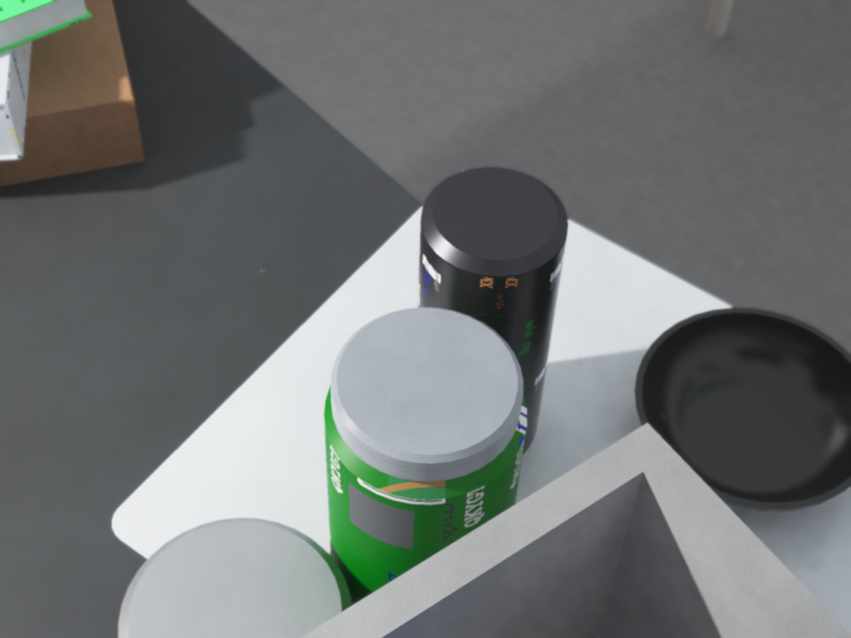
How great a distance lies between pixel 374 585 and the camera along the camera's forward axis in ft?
1.751

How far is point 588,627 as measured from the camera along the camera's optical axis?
21.32 inches

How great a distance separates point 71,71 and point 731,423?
13.74 inches

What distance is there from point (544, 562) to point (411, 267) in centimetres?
23.5

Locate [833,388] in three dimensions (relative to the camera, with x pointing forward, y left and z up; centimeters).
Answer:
(61.8, -17.5, -3.0)

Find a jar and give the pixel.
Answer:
[418, 440]

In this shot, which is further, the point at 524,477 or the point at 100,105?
the point at 100,105

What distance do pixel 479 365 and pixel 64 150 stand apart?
295mm

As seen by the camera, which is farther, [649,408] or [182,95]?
[182,95]

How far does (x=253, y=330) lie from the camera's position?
2.126 ft

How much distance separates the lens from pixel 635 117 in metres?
2.001

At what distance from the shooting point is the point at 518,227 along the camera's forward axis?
1.671 ft

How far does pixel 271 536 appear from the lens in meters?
0.542

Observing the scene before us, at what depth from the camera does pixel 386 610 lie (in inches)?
16.96

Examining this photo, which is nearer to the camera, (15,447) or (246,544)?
(246,544)

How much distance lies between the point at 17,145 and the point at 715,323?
0.320 m

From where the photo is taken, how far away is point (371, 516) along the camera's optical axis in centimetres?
49.6

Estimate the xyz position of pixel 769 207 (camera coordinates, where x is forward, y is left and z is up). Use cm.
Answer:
(190.2, -45.4, 14.8)
